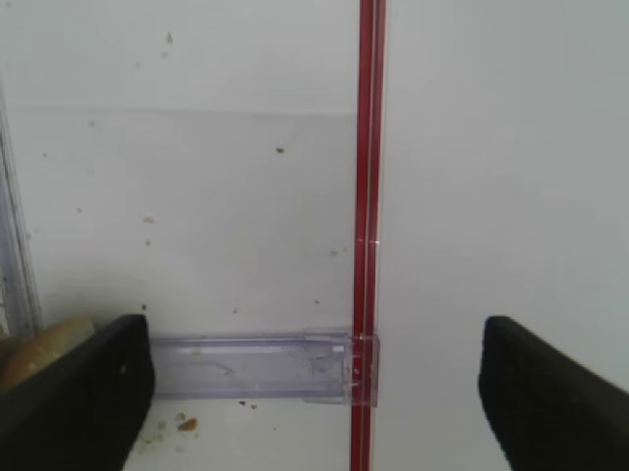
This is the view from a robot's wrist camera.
The image puts point (294, 240) at a depth of 22.5 cm.
The distance of point (294, 240) from point (479, 134) is about 9.6 cm.
Point (375, 296) is at a depth of 23.3 cm.
